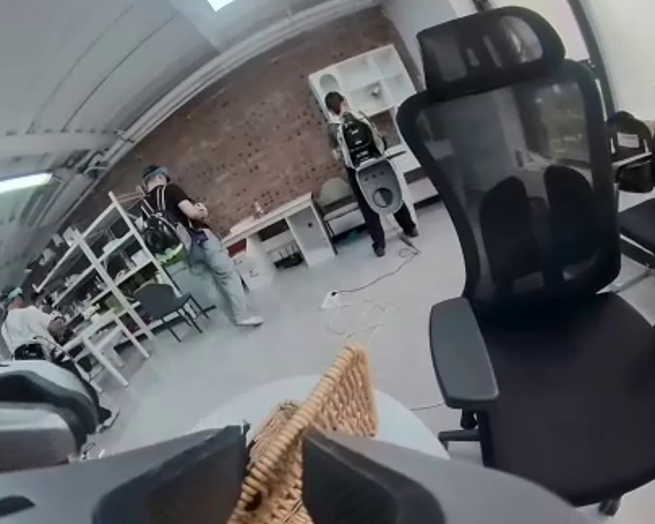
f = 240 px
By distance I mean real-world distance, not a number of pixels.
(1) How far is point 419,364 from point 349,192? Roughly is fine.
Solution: 2.3 m.
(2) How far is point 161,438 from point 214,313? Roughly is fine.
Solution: 1.8 m.
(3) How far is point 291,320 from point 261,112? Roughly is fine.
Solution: 2.5 m.
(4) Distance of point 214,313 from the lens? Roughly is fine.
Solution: 2.9 m.
